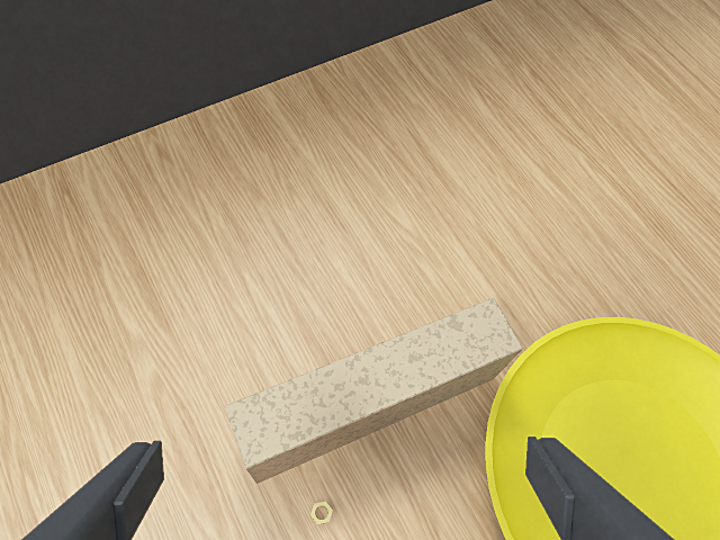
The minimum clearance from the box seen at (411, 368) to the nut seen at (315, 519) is 27 millimetres.
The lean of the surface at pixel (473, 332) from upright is 90°.
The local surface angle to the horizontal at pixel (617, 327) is 41°.
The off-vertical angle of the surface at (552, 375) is 68°.
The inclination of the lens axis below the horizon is 63°.
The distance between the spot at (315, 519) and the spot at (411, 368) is 119 millimetres.
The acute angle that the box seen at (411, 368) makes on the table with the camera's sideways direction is 24°.
